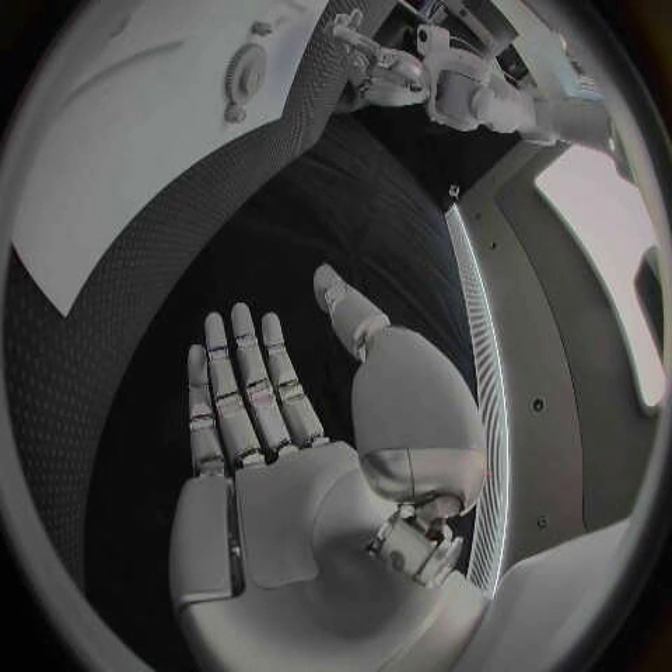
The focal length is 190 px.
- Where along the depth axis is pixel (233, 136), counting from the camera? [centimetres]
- ~18.6 cm.
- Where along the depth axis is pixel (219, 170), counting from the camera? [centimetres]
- ~20.7 cm.
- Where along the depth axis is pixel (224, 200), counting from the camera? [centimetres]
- ~27.6 cm.
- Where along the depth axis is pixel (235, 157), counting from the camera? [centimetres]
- ~22.8 cm.
